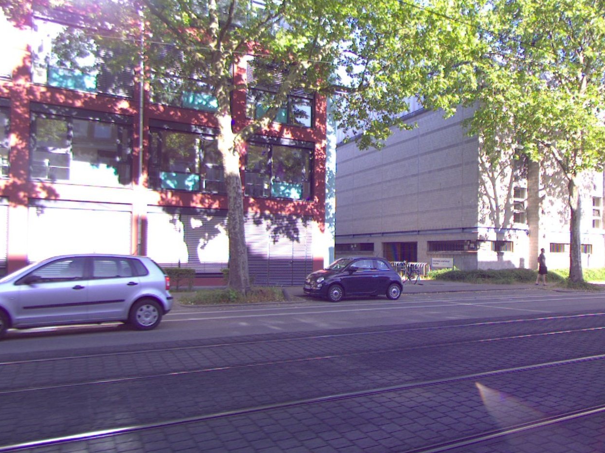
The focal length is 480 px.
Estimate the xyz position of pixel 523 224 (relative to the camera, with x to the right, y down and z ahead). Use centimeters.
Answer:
(1328, -15, 2758)

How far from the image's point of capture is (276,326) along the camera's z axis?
957 centimetres

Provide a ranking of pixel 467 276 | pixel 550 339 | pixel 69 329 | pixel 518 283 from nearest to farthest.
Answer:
1. pixel 550 339
2. pixel 69 329
3. pixel 518 283
4. pixel 467 276

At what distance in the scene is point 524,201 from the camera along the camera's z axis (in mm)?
27753

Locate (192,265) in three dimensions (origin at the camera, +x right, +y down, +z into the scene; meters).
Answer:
(-4.33, 1.53, 19.80)

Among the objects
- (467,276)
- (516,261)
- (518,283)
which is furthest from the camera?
(516,261)

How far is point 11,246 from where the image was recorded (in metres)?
17.4

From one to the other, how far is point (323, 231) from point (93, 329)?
49.8ft

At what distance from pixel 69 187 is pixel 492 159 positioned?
59.9 feet

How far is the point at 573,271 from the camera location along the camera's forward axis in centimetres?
2221

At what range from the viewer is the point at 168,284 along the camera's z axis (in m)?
9.93

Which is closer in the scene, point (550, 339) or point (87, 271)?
point (550, 339)

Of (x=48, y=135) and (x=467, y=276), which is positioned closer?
(x=48, y=135)

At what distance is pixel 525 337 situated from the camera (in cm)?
743

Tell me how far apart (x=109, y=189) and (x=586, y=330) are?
53.7 feet

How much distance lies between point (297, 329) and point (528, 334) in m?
3.97

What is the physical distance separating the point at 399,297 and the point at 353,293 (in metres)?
1.70

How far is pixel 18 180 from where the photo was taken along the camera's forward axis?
1754 cm

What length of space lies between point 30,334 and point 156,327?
6.72 ft

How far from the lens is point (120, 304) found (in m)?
9.44

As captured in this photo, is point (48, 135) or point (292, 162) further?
point (292, 162)

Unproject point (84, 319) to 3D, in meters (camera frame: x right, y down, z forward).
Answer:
(-3.83, 1.60, 9.00)

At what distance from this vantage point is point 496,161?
26872mm
